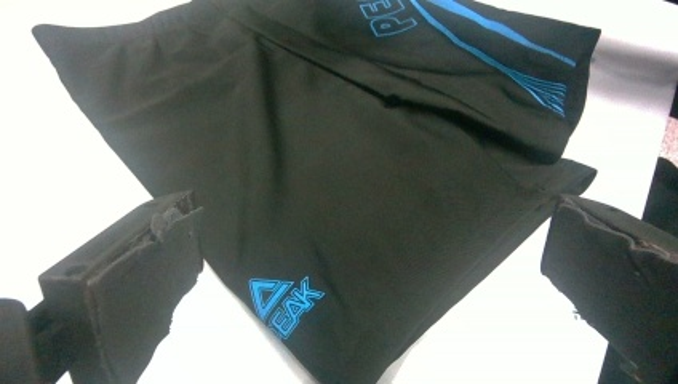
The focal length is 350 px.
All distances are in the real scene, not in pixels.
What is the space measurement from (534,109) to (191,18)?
289 millimetres

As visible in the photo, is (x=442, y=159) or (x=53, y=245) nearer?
(x=53, y=245)

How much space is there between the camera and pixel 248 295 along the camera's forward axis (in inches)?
6.27

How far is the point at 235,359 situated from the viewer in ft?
0.481

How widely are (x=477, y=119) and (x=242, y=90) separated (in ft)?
0.537

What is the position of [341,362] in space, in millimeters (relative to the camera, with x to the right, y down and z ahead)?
(1, 71, 145)

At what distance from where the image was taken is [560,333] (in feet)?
0.541

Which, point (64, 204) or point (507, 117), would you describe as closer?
point (64, 204)

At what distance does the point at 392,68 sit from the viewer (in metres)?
0.270

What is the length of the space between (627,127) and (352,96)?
0.216 m

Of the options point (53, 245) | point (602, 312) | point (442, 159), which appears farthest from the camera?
point (442, 159)

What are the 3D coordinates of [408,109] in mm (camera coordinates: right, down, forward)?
(49, -58, 244)

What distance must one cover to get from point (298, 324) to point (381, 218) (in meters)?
0.072

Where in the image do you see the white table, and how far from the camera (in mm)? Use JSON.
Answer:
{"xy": [72, 136], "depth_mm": 216}

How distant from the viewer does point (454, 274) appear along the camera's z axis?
17.7 cm

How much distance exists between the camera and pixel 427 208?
0.649 feet

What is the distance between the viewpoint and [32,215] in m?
0.181

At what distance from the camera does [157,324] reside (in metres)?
0.071
